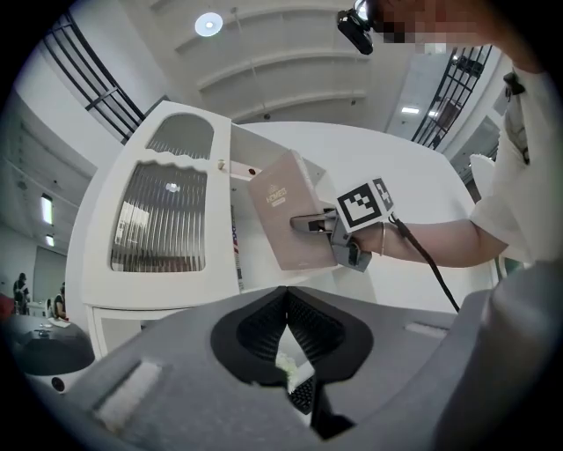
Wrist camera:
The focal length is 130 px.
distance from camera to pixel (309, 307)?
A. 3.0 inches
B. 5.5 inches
A. 3.0 inches

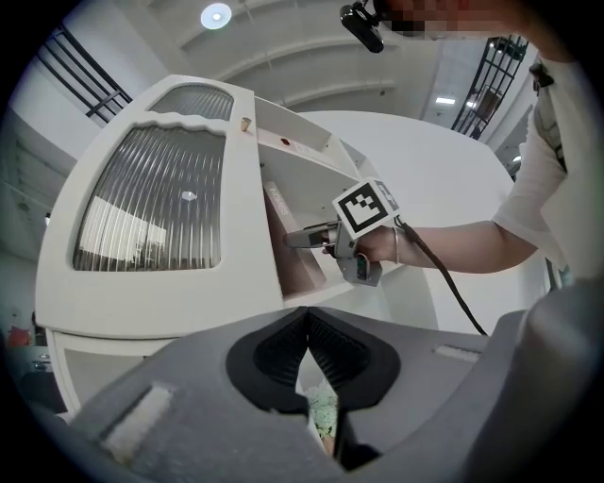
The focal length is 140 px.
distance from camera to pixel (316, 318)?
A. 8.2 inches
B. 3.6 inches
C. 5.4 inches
B. 3.6 inches

